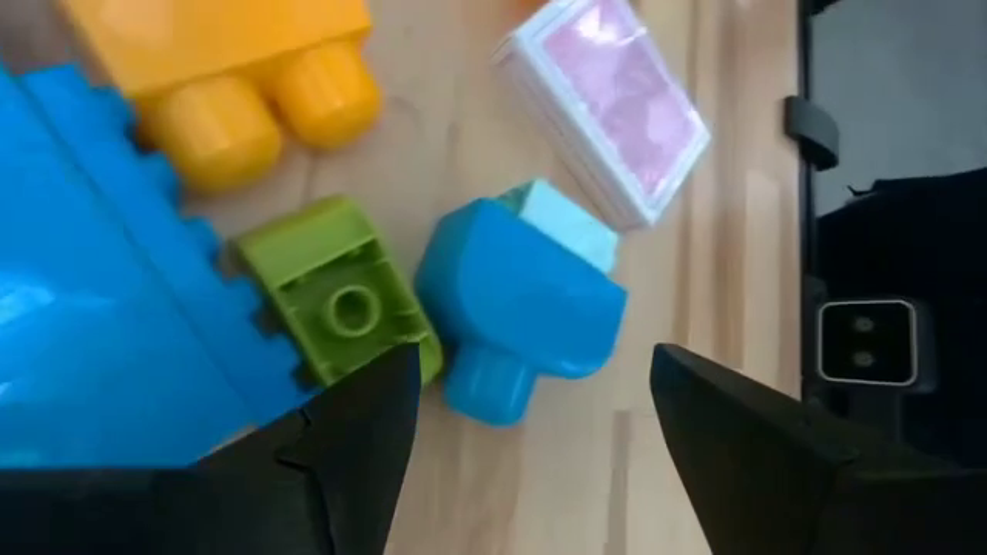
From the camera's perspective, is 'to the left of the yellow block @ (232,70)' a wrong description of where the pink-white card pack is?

yes

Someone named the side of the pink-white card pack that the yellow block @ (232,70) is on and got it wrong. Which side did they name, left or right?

right

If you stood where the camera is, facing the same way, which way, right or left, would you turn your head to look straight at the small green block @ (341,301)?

left

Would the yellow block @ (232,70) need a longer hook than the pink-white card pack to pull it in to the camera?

no

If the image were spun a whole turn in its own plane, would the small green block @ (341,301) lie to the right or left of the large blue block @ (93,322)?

right

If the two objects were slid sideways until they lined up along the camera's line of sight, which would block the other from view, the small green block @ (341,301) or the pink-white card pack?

the small green block

